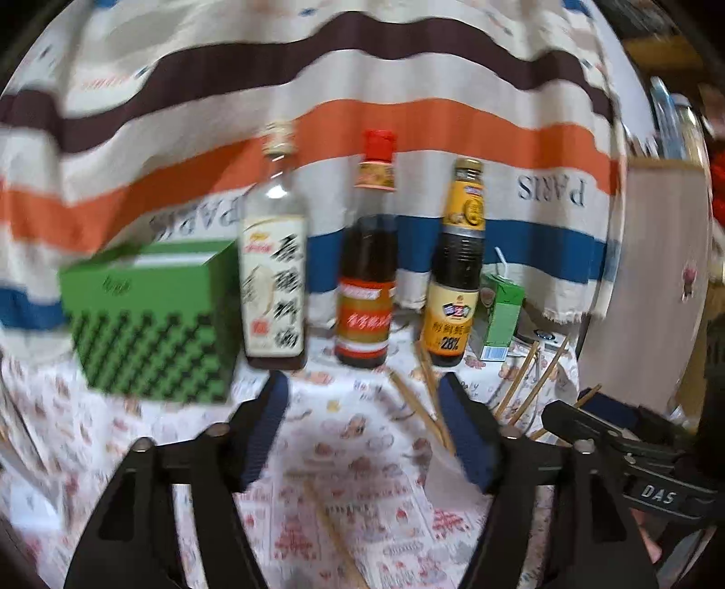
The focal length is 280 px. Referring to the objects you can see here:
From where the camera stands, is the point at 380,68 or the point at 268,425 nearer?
the point at 268,425

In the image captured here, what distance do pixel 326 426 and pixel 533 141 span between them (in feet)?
1.52

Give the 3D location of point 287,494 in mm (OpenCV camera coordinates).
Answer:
(-89, 234, 271)

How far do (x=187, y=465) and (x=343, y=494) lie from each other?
0.29 metres

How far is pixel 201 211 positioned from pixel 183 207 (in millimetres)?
25

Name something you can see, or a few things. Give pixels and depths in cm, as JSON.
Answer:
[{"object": "green checked box", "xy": [150, 322], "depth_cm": 18.1}]

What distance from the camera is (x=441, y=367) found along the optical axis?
0.33 m

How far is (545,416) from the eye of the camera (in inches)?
4.97

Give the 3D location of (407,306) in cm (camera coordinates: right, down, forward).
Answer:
(5.7, 0.4, 34.0)

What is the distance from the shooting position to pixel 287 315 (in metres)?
0.27

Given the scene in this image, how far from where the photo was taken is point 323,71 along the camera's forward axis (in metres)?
0.22

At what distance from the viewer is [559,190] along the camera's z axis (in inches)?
10.28

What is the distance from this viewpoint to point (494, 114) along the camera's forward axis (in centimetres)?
26.5

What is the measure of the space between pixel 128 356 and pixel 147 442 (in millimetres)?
187

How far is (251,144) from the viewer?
27.8 cm

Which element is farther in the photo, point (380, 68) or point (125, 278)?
point (380, 68)

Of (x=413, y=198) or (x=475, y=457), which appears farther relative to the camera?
(x=413, y=198)

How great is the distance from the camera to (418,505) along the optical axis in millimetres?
269
